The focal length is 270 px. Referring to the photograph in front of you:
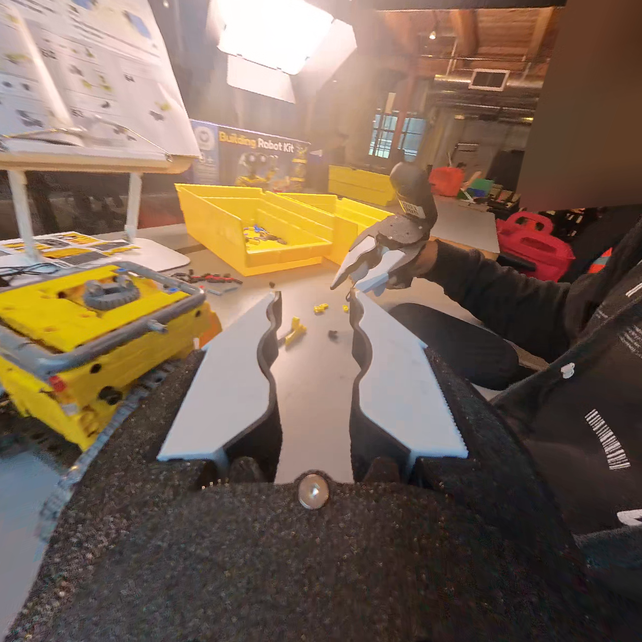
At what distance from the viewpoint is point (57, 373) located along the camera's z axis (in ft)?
0.40

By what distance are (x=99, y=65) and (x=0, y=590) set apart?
53.6cm

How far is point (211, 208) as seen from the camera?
18.80 inches

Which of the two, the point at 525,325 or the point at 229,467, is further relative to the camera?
the point at 525,325

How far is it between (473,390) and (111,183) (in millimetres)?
2382

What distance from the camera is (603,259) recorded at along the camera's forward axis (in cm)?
84.7

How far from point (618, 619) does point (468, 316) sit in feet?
1.34

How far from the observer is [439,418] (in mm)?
71

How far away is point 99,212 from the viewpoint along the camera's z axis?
1963mm

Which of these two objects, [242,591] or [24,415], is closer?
[242,591]

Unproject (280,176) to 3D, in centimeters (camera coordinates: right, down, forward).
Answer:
(-11.4, -40.2, 75.1)

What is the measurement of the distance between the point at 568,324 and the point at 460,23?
6207mm

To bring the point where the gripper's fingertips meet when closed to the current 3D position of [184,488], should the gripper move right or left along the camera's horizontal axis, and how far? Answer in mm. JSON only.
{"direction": "left", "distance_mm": 28}

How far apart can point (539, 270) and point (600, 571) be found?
104.6 cm

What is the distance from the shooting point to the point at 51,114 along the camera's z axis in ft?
0.99

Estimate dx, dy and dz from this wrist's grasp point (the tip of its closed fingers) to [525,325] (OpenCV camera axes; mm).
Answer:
(313, 21, 260)

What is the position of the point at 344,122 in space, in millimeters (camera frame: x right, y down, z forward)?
(75, -642, 873)

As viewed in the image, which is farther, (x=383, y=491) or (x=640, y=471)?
(x=640, y=471)

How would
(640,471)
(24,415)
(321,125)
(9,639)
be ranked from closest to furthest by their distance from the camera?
(9,639)
(640,471)
(24,415)
(321,125)

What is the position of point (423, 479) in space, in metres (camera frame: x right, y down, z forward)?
(0.023, 0.036, 0.062)

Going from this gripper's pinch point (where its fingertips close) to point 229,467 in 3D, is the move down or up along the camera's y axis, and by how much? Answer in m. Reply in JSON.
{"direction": "down", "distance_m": 0.049}

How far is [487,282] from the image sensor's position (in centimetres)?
41.9

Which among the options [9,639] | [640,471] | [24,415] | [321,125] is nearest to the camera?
[9,639]

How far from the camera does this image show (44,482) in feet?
0.58

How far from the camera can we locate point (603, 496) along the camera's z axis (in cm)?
16.0

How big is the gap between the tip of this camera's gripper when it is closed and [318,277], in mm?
387

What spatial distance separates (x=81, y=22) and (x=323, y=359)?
0.52 metres
